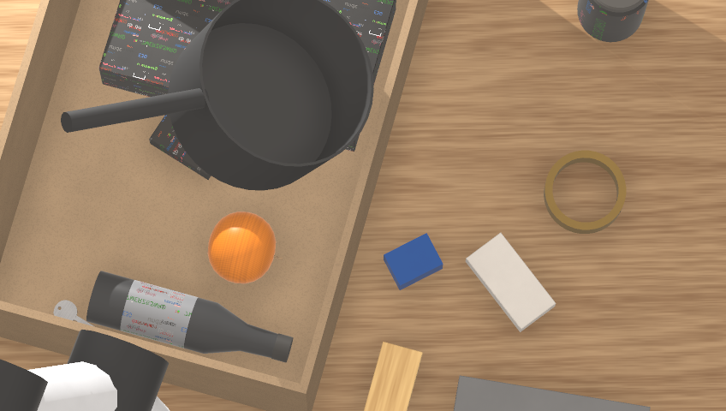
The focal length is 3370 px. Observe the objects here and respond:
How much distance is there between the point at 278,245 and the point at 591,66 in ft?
1.380

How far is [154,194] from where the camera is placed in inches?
152.82

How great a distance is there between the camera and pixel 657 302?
3861mm

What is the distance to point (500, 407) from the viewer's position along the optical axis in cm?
379.1

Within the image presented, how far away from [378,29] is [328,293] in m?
0.329

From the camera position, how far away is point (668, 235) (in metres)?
3.877

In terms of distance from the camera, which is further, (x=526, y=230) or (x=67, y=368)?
(x=526, y=230)

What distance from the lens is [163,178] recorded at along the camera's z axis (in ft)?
12.748

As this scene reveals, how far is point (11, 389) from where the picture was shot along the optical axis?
10.891 feet

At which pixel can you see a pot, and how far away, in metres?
(260, 93), 3.721 metres

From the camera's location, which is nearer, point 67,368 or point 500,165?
point 67,368

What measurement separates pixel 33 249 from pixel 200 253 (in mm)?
192

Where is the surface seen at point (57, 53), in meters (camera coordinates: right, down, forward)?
(-0.351, -0.175, 3.866)

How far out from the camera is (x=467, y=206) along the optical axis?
3.883 meters

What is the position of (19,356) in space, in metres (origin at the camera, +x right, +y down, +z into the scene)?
(-0.393, 0.173, 3.846)

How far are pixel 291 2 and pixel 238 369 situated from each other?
0.405 m

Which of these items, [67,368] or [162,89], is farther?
[162,89]

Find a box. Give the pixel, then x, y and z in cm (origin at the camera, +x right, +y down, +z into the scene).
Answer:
(510,282), at (16.9, 8.8, 384.3)

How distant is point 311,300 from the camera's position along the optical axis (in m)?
3.857
